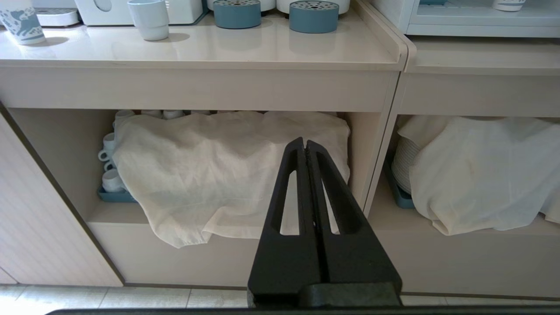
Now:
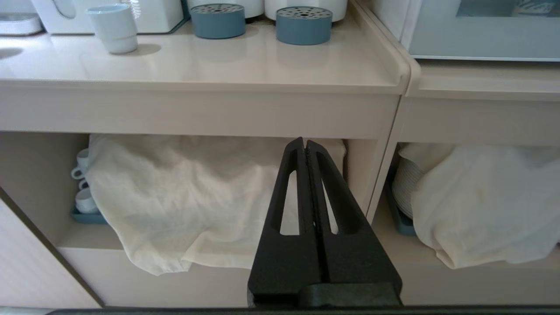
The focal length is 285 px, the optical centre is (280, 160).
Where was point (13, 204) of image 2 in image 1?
[52, 179]
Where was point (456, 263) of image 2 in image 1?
[450, 231]
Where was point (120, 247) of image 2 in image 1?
[145, 221]
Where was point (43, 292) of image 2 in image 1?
[70, 268]
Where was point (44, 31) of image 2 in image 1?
[81, 23]
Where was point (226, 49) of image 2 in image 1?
[246, 37]
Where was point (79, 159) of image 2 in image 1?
[106, 142]
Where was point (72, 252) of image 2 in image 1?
[100, 227]
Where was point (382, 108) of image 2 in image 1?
[384, 83]
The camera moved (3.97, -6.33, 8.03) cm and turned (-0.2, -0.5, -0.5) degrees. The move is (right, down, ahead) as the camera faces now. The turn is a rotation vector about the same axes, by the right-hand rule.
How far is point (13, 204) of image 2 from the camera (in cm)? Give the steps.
Match in image 1: (52, 179)
Lens distortion: small
Corrected for the turn = (52, 179) rotated by (0.2, 0.5, 0.5) degrees = (56, 176)
Parallax in x = 56 − 13 = 43 px
Pixels from centre = 56 − 280 = -224 px
Depth = (focal length × move right − pixels from centre × move ahead) ÷ parallax = (285 × 3.97 − (-224) × 8.03) ÷ 43 = (1131.45 − (-1798.72)) ÷ 43 = 2930.17 ÷ 43 = 68.1 cm
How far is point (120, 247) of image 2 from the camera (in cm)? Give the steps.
Match in image 1: (145, 221)
Lens distortion: small
Corrected for the turn = (145, 221) rotated by (0.2, 0.5, 0.5) degrees = (148, 219)
Parallax in x = 148 − 120 = 28 px
Pixels from centre = 148 − 280 = -132 px
Depth = (focal length × move right − pixels from centre × move ahead) ÷ parallax = (285 × 3.97 − (-132) × 8.03) ÷ 28 = (1131.45 − (-1059.96)) ÷ 28 = 2191.41 ÷ 28 = 78.3 cm
